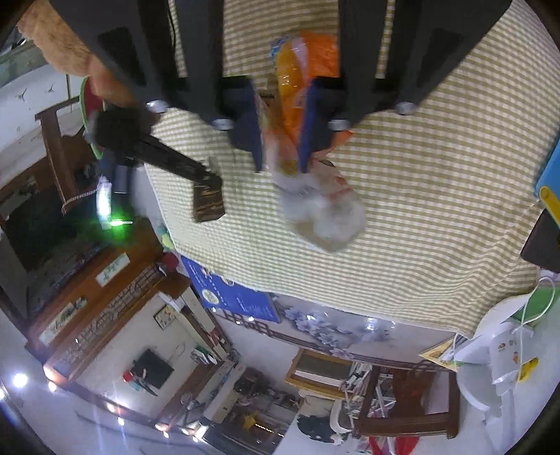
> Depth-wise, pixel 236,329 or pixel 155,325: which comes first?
pixel 155,325
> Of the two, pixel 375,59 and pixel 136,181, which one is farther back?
pixel 136,181
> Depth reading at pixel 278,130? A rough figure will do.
about 14 cm
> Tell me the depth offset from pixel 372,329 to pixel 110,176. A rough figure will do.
about -24 cm
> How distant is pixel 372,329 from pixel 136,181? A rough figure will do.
about 233 cm
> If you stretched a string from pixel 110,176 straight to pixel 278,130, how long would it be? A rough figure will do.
about 14 cm
